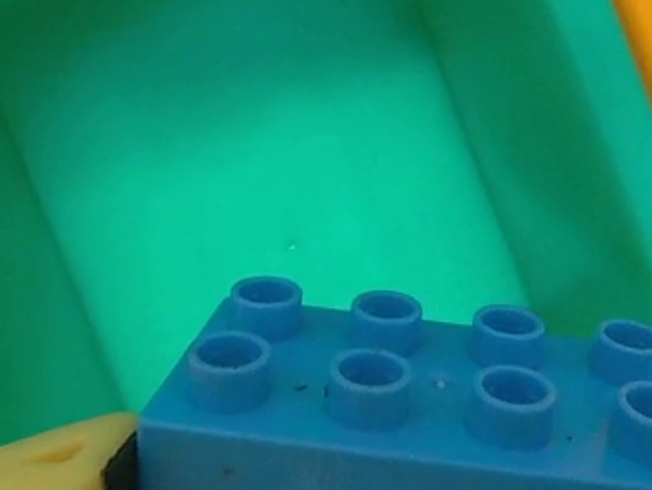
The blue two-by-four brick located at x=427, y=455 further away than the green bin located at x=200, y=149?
no
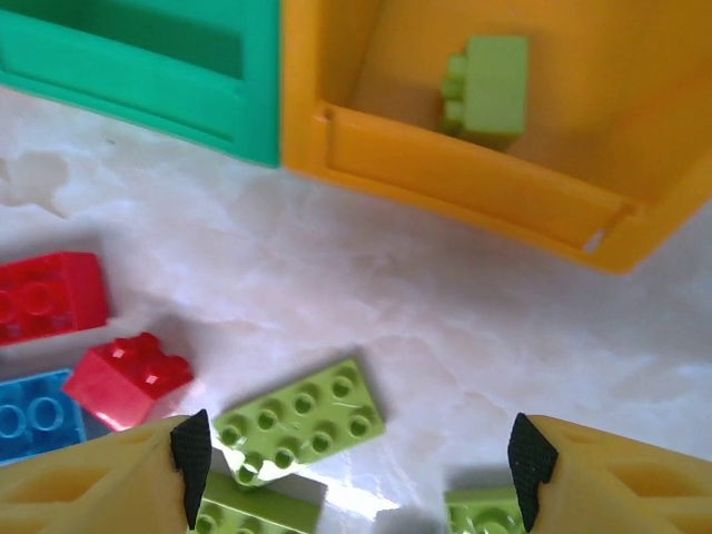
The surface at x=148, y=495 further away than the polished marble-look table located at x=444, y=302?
no
